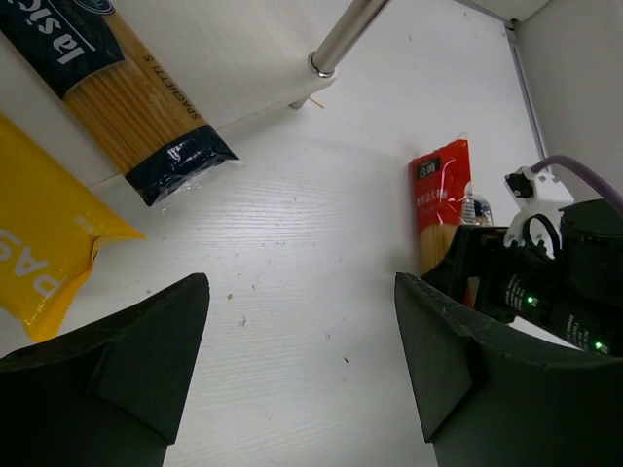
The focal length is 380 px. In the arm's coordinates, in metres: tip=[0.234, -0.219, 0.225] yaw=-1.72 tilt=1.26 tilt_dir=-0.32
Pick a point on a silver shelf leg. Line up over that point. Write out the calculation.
Silver shelf leg: at (347, 34)
Going straight down, the gripper lands at: (192, 328)
Gap right in the picture: about 0.089 m
Gap up in the picture: about 0.252 m
Picture right, in the arm's axes = (cos(yaw), sin(yaw)) = (cos(-1.72), sin(-1.72)) = (-0.149, -0.989)
Picture up, in the arm's axes = (-sin(yaw), cos(yaw)) = (0.989, -0.149)
Move = gap right * picture right + gap up * picture up = 0.089 * (-0.149, -0.989) + 0.252 * (0.989, -0.149) = (0.236, -0.126) m
New position = tip + move = (0.234, -0.219) + (0.236, -0.126) = (0.470, -0.345) m
Length of the move = sqrt(0.236^2 + (-0.126)^2) = 0.268 m
Lined up already (within 0.02 m)? 0.268 >= 0.02, so no
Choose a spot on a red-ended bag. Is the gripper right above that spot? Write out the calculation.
Red-ended bag: at (440, 209)
Going straight down, the gripper lands at: (192, 328)
Gap right in the picture: about 0.268 m
Gap up in the picture: about 0.146 m
Picture right, in the arm's axes = (cos(yaw), sin(yaw)) = (cos(-1.72), sin(-1.72)) = (-0.149, -0.989)
Picture up, in the arm's axes = (-sin(yaw), cos(yaw)) = (0.989, -0.149)
Move = gap right * picture right + gap up * picture up = 0.268 * (-0.149, -0.989) + 0.146 * (0.989, -0.149) = (0.104, -0.287) m
New position = tip + move = (0.234, -0.219) + (0.104, -0.287) = (0.338, -0.506) m
Length of the move = sqrt(0.104^2 + (-0.287)^2) = 0.305 m
Lined up (within 0.02 m)? 0.305 >= 0.02, so no
